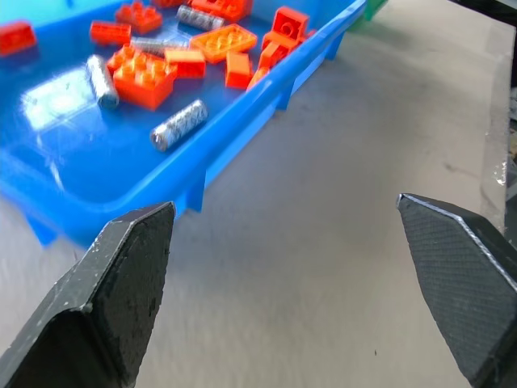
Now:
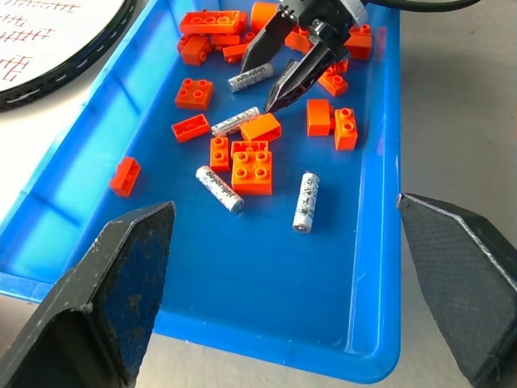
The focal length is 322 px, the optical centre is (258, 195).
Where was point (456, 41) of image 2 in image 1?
[405, 83]
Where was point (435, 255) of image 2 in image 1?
on the gripper
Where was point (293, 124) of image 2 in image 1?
[216, 71]
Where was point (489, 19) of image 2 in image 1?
[439, 82]
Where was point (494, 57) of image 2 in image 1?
[432, 106]
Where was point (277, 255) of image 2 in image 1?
[118, 156]
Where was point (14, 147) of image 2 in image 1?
out of view
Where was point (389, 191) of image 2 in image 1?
[250, 103]
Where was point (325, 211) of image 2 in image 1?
hidden
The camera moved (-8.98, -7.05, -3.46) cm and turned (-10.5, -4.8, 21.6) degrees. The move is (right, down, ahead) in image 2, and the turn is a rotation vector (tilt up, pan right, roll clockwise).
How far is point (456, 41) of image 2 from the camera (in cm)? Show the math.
Match in image 1: (405, 83)
Lens distortion: small
Without the rotation = (405, 83) rotated by (10.5, 4.8, -21.6) degrees = (384, -54)
Disparity in y = -54 − 41 = -95 px
Pixels from centre = -54 − 195 = -249 px
Depth = (focal length × move down − pixels from centre × move ahead) ÷ disparity = (322 × (-7.05) − (-249) × (-3.46)) ÷ (-95) = (-2270.1 − 861.54) ÷ (-95) = -3131.64 ÷ (-95) = 33.0 cm
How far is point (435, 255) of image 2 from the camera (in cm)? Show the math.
Match in image 1: it moves with the camera, so can't triangulate
Estimated depth ≈ 8.1 cm
